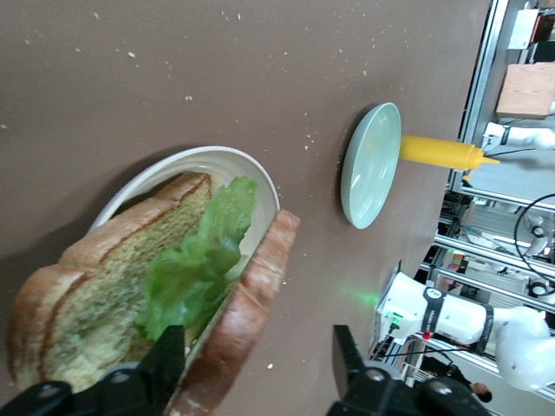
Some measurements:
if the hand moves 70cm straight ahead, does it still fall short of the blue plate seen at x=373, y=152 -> no
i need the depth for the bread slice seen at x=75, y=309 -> 15.4cm
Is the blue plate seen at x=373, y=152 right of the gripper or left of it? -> right
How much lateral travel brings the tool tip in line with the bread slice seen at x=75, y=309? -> left: 8.4cm
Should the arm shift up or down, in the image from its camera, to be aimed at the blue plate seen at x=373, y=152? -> up
